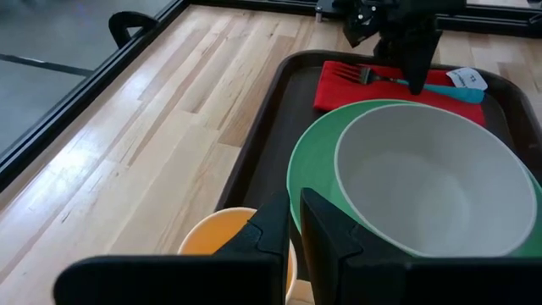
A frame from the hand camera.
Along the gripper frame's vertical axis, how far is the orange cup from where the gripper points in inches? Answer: Target offset 2.9 inches down.
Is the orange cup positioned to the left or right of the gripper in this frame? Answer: Left!
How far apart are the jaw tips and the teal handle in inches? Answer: I'd put it at 15.9 inches.
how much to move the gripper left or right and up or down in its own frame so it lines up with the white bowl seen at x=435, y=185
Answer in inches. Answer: To line the gripper up with the white bowl seen at x=435, y=185 in its own frame, it should move 6.8 inches to the right and 3.2 inches down.
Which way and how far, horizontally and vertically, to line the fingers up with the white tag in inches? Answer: The move is 10.7 inches to the right and 1.1 inches up.
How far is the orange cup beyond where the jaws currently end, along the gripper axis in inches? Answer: It's 3.5 inches.
